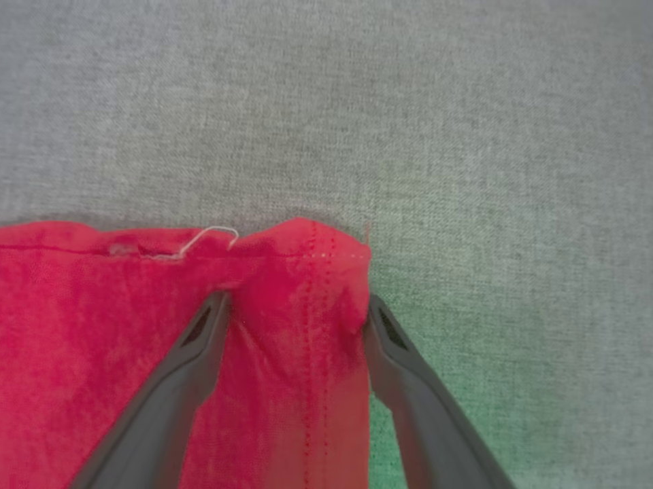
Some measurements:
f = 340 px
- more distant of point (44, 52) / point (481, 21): point (481, 21)
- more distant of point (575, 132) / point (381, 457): point (575, 132)
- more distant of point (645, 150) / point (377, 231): point (645, 150)
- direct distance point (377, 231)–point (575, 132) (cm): 9
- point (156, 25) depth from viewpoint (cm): 12
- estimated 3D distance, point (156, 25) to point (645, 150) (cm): 19
